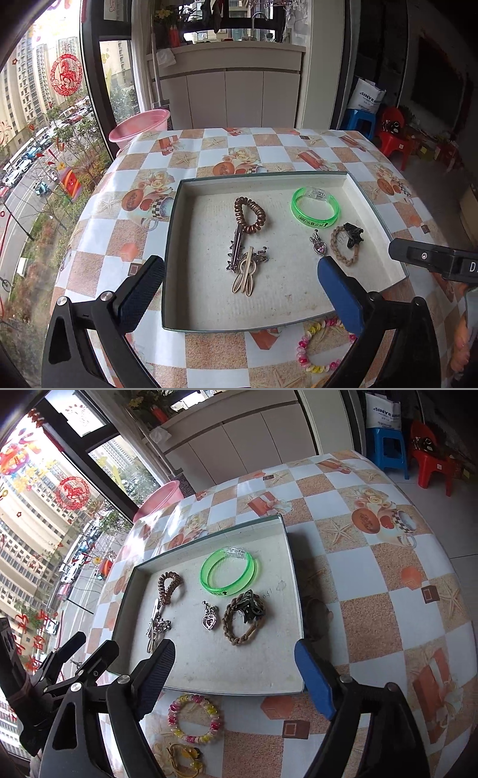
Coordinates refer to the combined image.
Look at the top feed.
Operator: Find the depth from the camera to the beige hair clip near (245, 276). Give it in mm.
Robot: 195
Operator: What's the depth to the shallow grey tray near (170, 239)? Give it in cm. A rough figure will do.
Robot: 20
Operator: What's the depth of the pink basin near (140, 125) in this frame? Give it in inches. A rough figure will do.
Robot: 39
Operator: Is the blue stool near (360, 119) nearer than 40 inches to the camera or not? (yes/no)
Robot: no
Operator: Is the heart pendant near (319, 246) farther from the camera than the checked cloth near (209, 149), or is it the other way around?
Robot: checked cloth
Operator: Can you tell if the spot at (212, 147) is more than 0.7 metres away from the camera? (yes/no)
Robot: no
